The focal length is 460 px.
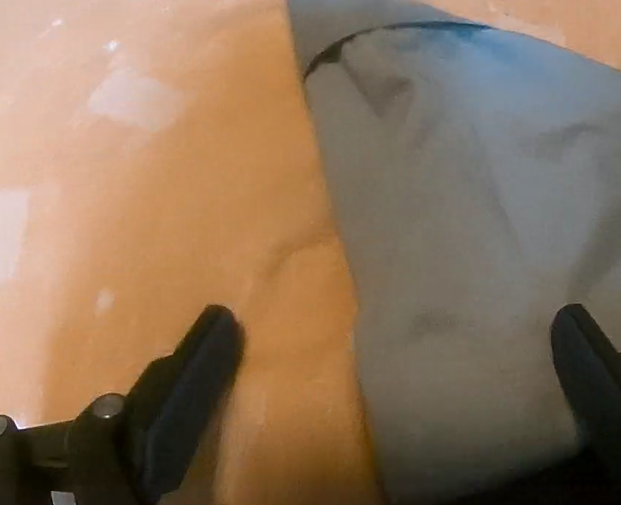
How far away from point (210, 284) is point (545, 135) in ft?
0.372

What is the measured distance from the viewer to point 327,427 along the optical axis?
0.360ft

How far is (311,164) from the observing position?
0.153 metres

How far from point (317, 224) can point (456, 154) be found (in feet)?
0.154

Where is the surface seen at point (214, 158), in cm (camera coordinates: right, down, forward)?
(-3.4, -3.1, 15.3)

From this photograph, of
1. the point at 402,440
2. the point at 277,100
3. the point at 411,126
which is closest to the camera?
the point at 402,440

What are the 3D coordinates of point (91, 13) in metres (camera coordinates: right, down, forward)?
(-0.123, -0.120, 0.201)

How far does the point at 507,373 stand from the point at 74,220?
13.6cm

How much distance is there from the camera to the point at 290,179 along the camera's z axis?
14.9 centimetres

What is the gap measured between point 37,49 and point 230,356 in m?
0.186

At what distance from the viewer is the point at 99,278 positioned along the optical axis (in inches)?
5.03

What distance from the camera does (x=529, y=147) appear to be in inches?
5.05

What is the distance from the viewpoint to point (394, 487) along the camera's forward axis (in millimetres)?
99

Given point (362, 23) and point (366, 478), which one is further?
point (362, 23)

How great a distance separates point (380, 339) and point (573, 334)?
0.157 feet

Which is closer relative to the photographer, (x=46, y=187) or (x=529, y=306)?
(x=529, y=306)

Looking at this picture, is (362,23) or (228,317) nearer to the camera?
(228,317)

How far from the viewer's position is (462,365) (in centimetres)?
10.4

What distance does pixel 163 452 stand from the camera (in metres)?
0.078

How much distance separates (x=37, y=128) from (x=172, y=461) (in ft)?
0.466

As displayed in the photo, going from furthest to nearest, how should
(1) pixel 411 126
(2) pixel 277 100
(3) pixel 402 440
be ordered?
1. (2) pixel 277 100
2. (1) pixel 411 126
3. (3) pixel 402 440

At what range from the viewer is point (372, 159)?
13.6cm

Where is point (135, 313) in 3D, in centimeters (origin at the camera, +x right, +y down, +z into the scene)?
(-5.0, 1.8, 12.3)
